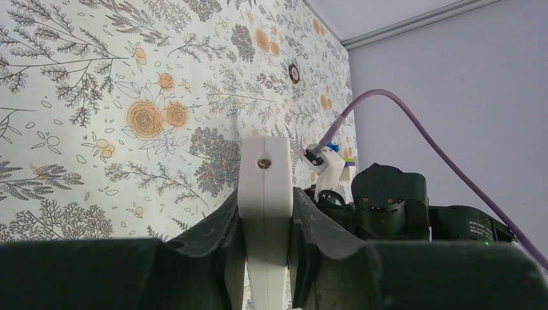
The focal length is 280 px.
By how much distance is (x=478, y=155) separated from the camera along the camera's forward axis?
0.735 metres

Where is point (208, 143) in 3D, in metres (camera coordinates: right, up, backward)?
(-0.086, 0.019, -0.358)

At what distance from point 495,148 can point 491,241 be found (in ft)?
1.900

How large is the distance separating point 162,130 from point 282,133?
0.822ft

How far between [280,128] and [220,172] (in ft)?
0.576

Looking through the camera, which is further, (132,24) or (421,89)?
(421,89)

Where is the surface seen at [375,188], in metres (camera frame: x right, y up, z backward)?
(0.098, -0.030, -0.272)

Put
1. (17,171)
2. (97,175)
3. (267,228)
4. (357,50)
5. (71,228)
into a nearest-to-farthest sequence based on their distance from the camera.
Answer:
1. (267,228)
2. (17,171)
3. (71,228)
4. (97,175)
5. (357,50)

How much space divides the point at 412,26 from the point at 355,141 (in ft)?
1.253

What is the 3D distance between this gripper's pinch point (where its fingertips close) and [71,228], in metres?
0.183

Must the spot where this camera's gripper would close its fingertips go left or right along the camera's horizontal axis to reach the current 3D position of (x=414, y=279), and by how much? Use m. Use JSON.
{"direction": "right", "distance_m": 0.018}

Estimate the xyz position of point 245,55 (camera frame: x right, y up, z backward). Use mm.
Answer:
(-48, 165, -445)

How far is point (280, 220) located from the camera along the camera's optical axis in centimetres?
10.7

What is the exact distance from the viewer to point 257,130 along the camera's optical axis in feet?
1.483

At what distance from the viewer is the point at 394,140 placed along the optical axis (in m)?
0.857

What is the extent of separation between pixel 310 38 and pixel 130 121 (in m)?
0.529

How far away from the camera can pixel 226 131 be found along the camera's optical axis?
1.275ft

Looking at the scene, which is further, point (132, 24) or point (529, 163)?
point (529, 163)

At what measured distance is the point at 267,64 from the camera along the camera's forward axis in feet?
1.631

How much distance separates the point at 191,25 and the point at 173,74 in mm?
82

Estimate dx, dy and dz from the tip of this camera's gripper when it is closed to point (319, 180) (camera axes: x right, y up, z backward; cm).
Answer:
(6.0, -1.1, -21.6)

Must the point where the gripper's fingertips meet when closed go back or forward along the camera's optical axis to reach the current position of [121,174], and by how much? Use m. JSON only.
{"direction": "forward", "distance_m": 0.112}

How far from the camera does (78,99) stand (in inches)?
9.33

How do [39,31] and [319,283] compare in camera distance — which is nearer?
[319,283]

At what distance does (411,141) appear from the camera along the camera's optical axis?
2.720 feet

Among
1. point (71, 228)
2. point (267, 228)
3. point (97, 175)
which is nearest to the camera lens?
point (267, 228)

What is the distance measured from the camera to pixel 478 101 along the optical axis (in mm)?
742
